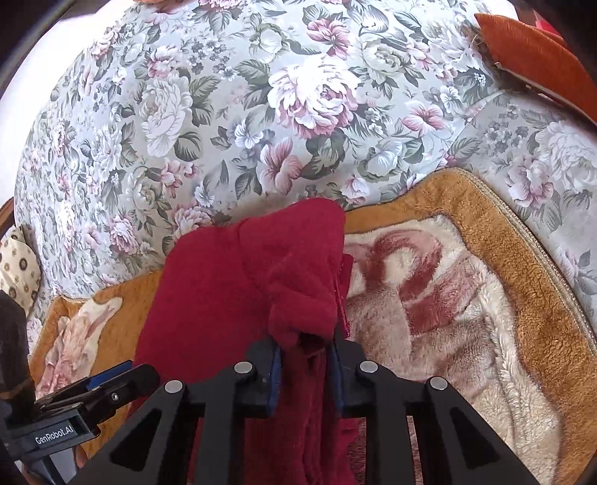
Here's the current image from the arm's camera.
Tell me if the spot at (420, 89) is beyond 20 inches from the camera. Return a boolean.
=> False
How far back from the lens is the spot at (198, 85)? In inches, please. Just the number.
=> 9.0
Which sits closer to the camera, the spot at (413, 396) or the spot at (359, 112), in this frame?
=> spot at (413, 396)
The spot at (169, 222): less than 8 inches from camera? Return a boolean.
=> False
